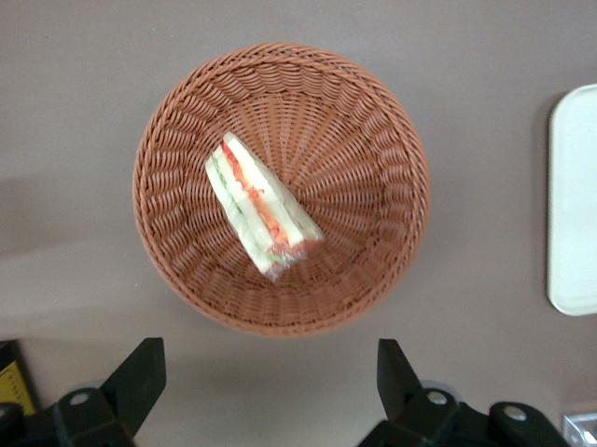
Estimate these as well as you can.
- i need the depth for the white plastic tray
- about 0.430 m
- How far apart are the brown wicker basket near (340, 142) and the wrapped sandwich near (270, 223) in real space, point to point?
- about 0.137 m
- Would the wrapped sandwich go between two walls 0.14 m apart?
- yes
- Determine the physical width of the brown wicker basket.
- about 0.287 m
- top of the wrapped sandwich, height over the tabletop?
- about 0.130 m
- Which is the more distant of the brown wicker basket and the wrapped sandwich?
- the brown wicker basket
